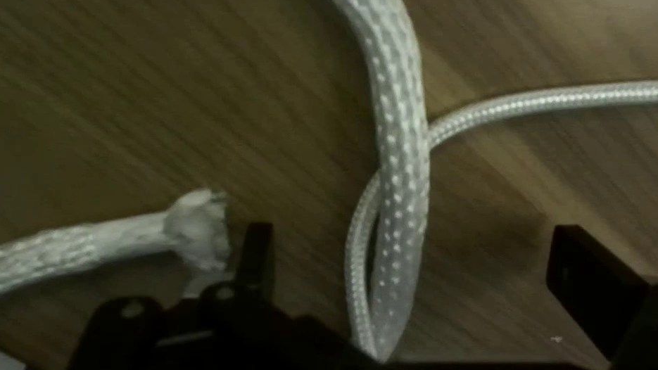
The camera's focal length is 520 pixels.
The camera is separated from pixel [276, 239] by seventeen centimetres.
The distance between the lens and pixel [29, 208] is fifteen centimetres.
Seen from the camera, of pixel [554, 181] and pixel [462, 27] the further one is pixel [554, 181].
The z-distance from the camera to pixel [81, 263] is fifteen centimetres.
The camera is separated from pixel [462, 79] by fifteen centimetres.
